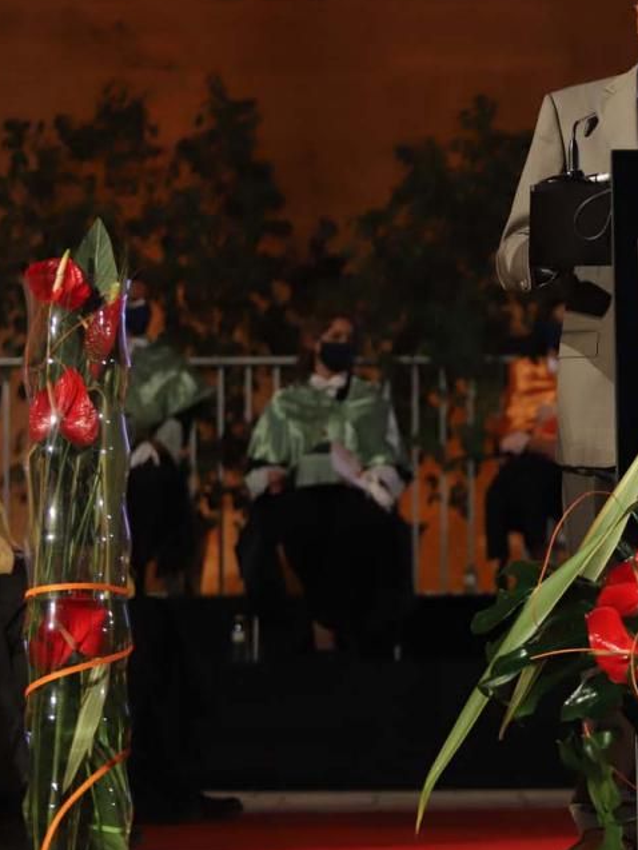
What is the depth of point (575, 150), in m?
6.49
